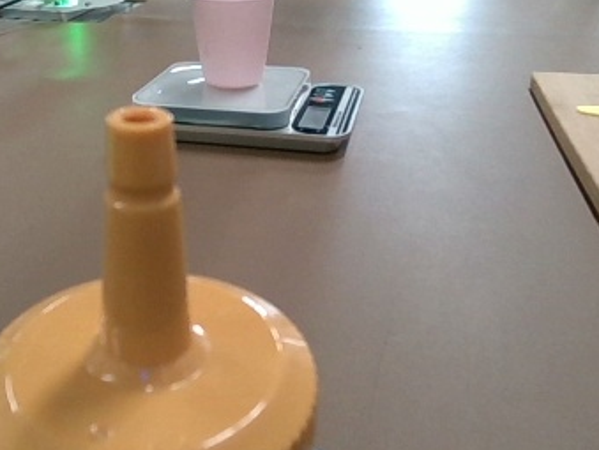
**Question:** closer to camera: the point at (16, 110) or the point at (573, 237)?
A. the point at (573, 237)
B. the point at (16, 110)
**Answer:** A.

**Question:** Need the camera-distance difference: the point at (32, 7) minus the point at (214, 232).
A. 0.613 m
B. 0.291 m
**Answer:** A.

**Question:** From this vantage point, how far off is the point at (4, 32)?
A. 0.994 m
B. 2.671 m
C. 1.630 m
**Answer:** A.

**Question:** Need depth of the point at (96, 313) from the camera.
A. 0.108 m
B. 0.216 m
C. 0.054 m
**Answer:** A.

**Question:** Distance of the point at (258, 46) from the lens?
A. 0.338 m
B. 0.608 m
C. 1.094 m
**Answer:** B.

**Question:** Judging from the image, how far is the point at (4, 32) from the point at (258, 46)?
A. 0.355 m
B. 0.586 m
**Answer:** B.

